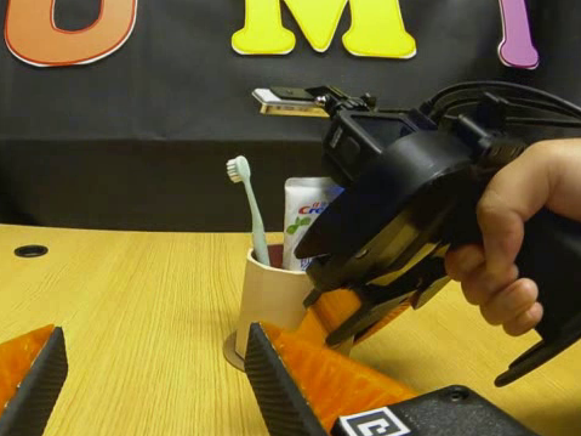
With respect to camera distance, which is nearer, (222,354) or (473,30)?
(222,354)

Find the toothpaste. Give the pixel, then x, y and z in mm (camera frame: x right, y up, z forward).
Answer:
(307, 204), at (11, 9, 250)

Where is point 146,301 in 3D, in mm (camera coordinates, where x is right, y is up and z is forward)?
(-145, -103, 380)

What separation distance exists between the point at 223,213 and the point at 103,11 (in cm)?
44.8

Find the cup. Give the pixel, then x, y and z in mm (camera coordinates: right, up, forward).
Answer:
[272,295], at (-10, -62, 270)

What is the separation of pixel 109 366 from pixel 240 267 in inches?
10.50

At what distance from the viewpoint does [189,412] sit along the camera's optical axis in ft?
0.75

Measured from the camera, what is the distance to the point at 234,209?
654 mm

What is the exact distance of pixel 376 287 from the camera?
20.4 cm

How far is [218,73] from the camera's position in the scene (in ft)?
1.92

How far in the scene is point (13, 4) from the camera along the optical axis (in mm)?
447

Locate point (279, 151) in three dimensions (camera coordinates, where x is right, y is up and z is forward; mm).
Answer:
(-16, 124, 636)

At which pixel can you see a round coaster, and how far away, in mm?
(233, 355), 302 mm

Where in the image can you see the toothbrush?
(256, 224)

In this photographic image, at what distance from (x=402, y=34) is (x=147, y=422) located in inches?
29.19

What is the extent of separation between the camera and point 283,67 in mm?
611

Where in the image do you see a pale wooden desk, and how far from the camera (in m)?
(117,299), 0.375 m

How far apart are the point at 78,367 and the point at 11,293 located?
6.72 inches

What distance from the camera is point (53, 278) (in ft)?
1.30

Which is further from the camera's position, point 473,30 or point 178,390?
point 473,30

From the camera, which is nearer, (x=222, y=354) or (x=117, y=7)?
(x=222, y=354)

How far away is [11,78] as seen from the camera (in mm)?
477
